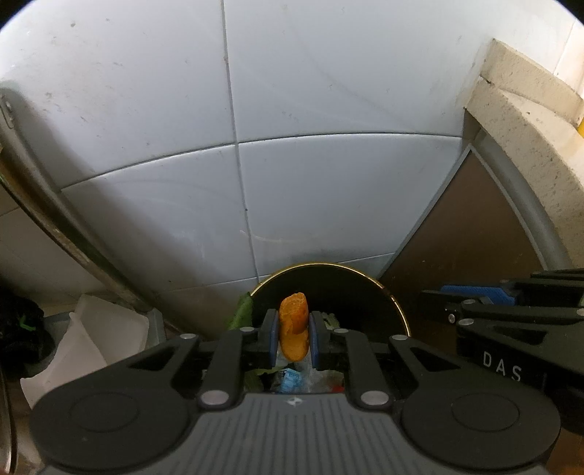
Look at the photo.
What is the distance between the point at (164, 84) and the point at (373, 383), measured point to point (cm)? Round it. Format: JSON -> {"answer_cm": 19}
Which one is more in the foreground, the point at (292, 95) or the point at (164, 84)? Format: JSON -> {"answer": "point at (164, 84)"}
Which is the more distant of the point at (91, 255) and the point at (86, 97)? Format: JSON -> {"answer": "point at (91, 255)"}
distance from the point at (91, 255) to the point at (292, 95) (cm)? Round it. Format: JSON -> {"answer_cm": 24}
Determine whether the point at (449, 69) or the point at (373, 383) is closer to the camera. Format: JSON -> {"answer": "point at (373, 383)"}
